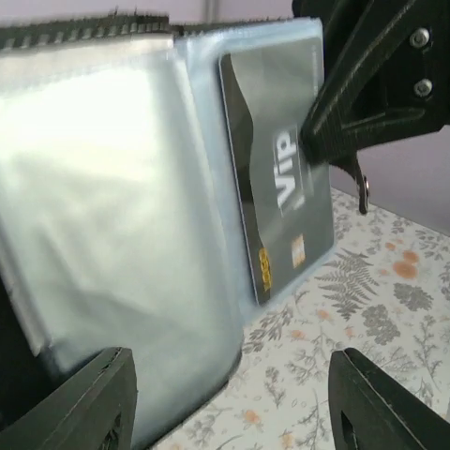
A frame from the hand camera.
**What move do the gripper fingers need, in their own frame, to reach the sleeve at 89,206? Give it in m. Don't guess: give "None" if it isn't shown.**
0.033 m to the left, 0.036 m up, 0.012 m forward

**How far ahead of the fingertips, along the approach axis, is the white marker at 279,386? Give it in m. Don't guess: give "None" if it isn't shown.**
None

